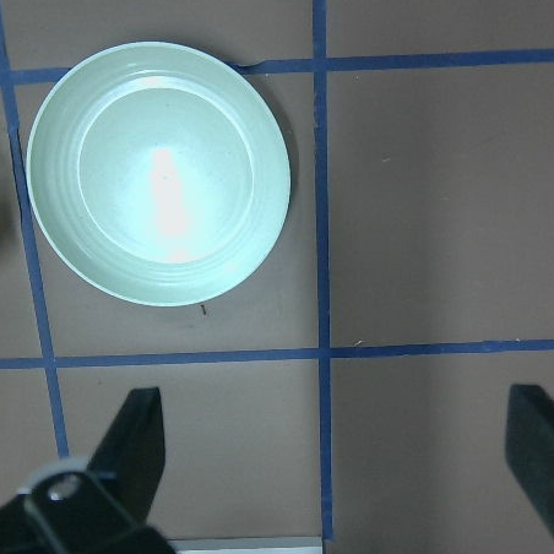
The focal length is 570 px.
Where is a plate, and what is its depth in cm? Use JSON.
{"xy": [158, 180], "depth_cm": 44.7}
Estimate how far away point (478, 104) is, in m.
0.440
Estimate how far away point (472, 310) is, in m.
0.485
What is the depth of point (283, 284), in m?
0.478
